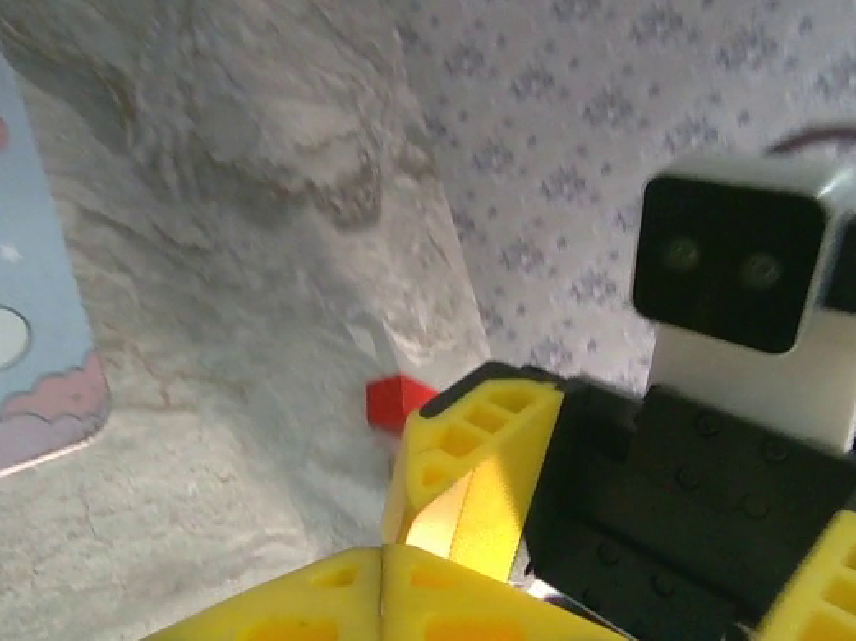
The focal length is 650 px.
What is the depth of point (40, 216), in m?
0.193
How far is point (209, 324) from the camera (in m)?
0.344
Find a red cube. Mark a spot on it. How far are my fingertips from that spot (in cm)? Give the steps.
Where the fingertips would meet: at (376, 582), depth ~ 9.3 cm
Red cube: at (396, 398), depth ~ 43.8 cm
Ahead = object depth - fingertip depth = 43.8 - 9.3 = 34.5 cm
Right of the fingertips ~ 1.8 cm
Down from the fingertips ~ 0.5 cm
Straight-line distance = sqrt(ahead**2 + right**2 + down**2) = sqrt(34.5**2 + 1.8**2 + 0.5**2) = 34.6 cm
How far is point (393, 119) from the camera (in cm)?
60.7
